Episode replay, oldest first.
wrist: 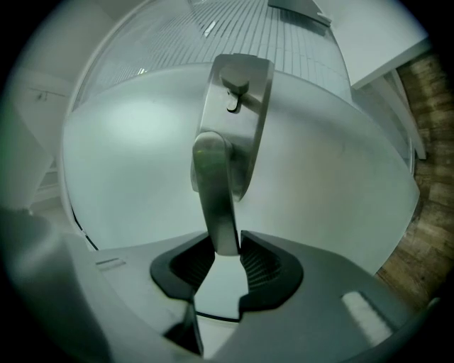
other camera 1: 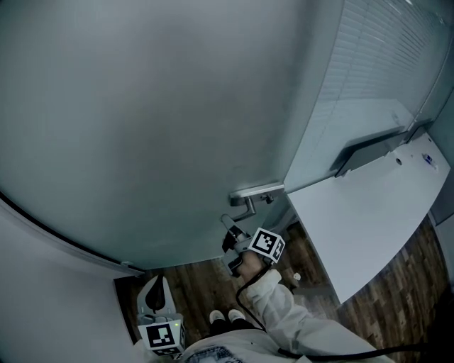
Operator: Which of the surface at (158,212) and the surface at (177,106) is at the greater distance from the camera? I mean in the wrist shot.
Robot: surface at (158,212)
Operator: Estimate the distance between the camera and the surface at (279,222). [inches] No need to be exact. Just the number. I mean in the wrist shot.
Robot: 8
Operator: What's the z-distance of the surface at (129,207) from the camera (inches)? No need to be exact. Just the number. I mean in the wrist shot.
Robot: 10
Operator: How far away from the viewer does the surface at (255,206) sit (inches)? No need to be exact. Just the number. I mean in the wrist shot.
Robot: 8
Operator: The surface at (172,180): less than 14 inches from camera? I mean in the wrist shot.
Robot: yes
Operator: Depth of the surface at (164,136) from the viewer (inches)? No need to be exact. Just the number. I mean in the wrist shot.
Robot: 8
